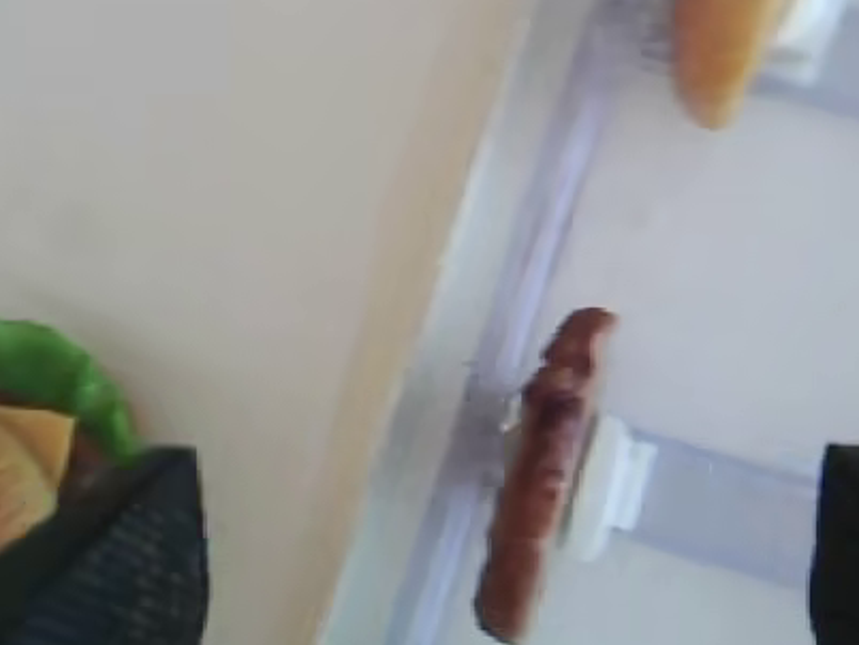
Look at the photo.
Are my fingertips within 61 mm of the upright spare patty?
No.
